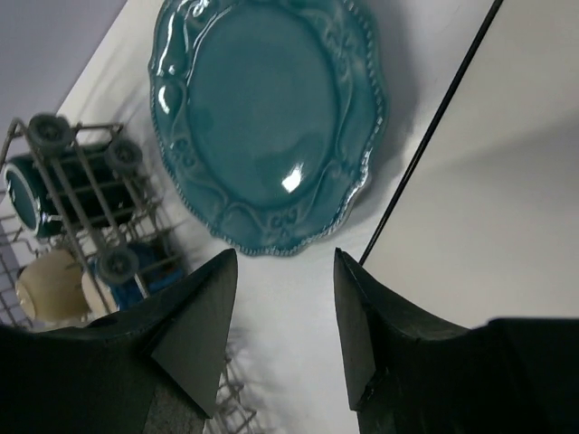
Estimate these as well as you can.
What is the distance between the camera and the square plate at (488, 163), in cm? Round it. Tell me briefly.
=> About 17 cm.
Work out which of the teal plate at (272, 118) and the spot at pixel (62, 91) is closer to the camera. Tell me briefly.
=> the teal plate at (272, 118)
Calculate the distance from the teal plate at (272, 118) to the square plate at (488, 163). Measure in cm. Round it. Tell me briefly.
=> The distance is about 14 cm.
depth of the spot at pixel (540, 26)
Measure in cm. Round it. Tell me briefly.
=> Maybe 14 cm.
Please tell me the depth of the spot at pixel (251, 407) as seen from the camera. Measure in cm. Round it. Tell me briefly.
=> Maybe 37 cm.
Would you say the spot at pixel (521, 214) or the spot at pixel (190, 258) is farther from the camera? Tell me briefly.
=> The spot at pixel (190, 258) sits farther back.
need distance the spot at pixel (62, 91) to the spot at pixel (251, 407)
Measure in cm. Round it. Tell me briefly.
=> About 42 cm.
